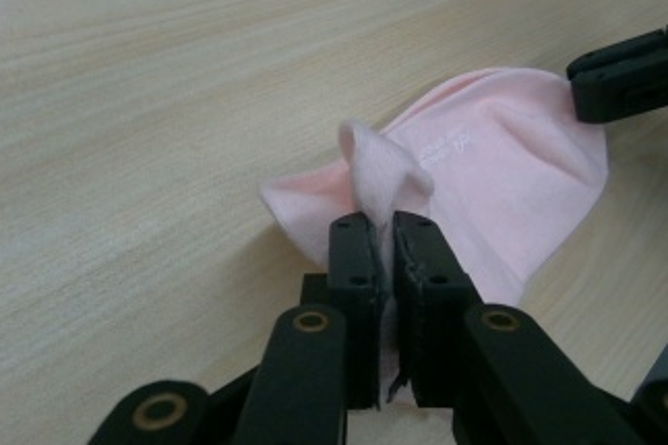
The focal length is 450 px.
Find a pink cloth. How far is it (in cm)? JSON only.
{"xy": [487, 160], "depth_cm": 19.0}
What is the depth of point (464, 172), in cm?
18.5
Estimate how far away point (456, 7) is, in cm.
22.8
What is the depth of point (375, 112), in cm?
18.5
